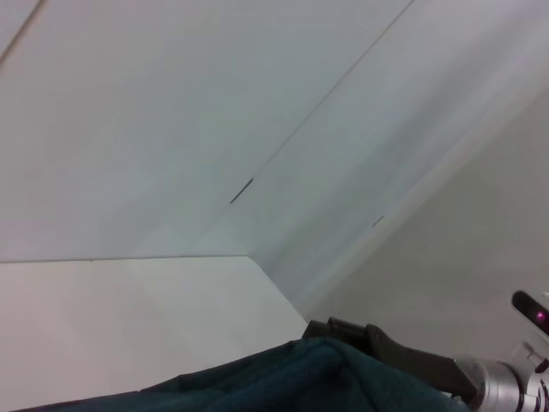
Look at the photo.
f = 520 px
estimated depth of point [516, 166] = 1.63 meters
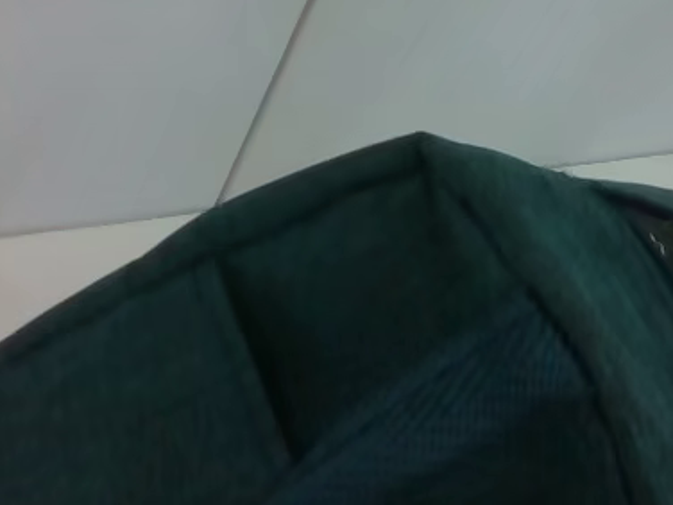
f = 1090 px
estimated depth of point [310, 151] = 0.53 meters
